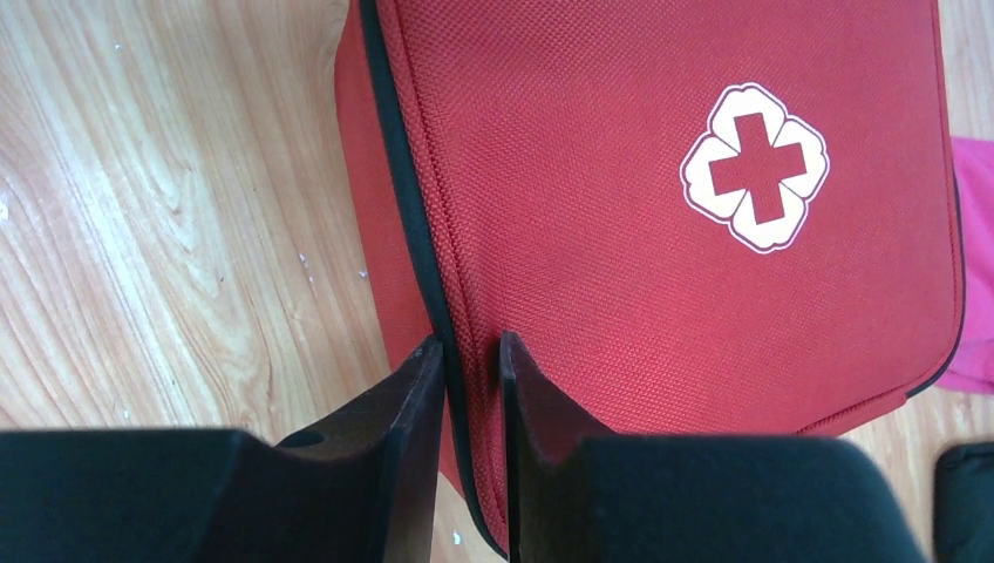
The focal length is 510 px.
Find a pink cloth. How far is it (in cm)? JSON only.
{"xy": [967, 375], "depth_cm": 39.4}
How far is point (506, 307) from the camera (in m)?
0.145
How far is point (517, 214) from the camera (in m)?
0.146
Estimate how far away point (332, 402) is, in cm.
21.7
